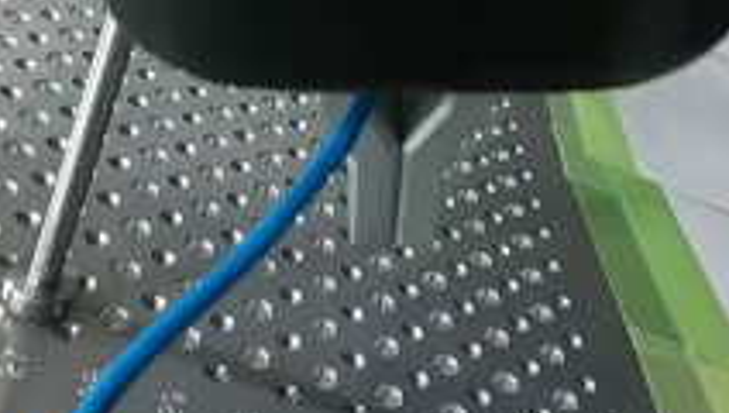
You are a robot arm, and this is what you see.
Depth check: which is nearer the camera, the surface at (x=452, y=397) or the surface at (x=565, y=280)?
Closer: the surface at (x=452, y=397)
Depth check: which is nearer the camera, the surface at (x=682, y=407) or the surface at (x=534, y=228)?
Closer: the surface at (x=682, y=407)
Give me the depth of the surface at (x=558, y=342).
It's 35.1 centimeters away.
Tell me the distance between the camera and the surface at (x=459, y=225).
Somewhere near 38.3 centimeters.
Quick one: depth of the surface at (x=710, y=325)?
Around 39.9 centimeters.
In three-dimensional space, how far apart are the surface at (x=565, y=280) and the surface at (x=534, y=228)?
Estimated: 3.0 centimeters.
